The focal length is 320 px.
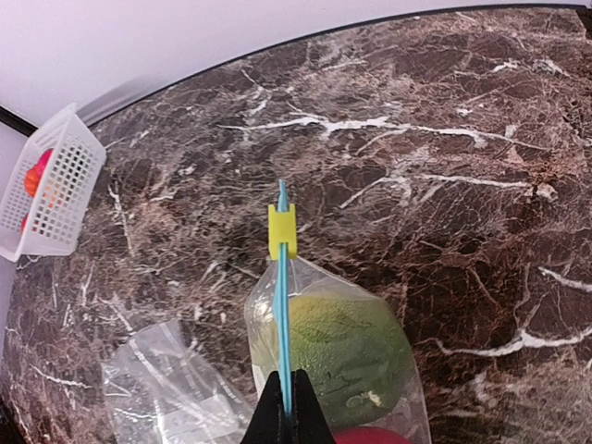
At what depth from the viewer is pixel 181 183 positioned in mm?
349

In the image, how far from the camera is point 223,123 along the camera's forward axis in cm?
35.2

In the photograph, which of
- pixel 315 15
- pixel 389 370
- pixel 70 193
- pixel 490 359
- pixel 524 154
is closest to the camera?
pixel 389 370

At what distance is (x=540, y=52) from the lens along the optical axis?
0.645 ft

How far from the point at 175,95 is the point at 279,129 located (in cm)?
23.3

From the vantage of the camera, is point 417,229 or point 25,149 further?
point 25,149

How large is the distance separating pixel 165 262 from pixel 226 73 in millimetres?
257

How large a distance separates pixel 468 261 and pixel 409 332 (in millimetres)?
61

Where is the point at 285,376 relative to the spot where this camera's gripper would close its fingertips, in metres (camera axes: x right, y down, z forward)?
(-0.001, -0.010, -0.013)

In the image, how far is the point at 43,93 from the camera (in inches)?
20.92

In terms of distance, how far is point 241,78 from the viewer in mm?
368

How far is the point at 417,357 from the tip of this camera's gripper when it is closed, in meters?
0.126

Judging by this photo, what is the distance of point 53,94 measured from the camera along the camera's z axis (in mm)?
536

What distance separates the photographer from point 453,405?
15.8 cm

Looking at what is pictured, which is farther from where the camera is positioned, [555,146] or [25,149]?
[25,149]

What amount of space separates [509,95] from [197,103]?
0.364 meters

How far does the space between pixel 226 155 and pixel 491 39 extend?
0.983 ft

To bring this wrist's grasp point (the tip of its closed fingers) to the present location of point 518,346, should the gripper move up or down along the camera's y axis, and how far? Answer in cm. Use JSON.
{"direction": "down", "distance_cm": 2.5}

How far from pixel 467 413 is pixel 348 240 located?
150 millimetres

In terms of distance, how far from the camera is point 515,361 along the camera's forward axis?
0.489 ft

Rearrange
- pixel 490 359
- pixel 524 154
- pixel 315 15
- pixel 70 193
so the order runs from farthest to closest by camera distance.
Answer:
pixel 70 193 → pixel 315 15 → pixel 524 154 → pixel 490 359

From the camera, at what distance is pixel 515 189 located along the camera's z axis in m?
0.183

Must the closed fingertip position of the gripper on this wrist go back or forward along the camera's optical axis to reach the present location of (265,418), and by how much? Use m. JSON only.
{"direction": "back", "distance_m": 0.027}

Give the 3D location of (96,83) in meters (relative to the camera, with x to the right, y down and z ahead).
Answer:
(-0.370, -0.270, 0.499)

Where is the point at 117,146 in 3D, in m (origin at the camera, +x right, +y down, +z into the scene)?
(-0.287, -0.129, 0.475)

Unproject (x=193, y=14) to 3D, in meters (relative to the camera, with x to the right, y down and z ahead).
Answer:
(-0.126, -0.280, 0.351)

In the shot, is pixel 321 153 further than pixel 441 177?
Yes
